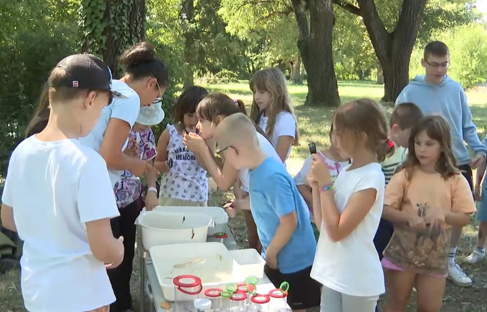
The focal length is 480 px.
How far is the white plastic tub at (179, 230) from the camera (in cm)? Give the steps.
Edge pixels: (141, 232), (213, 220)
Real size ≈ 36.7 cm
Size in the image = √((213 − 141)² + (232 − 220)²) = 73 px
Distance = focal length × real size / size in the image = 480 × 36.7 / 73 = 241.3 cm
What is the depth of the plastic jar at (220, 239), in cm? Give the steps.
Edge pixels: (212, 235), (227, 235)
Real size ≈ 7.7 cm
Size in the image = 227 − 212 = 15 px
Distance = focal length × real size / size in the image = 480 × 7.7 / 15 = 246.4 cm
